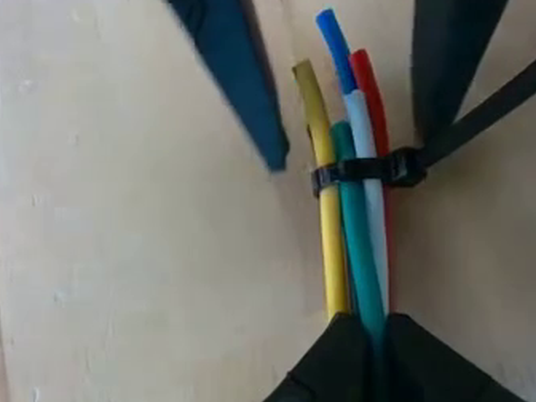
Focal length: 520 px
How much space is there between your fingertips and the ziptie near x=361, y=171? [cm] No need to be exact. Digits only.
3

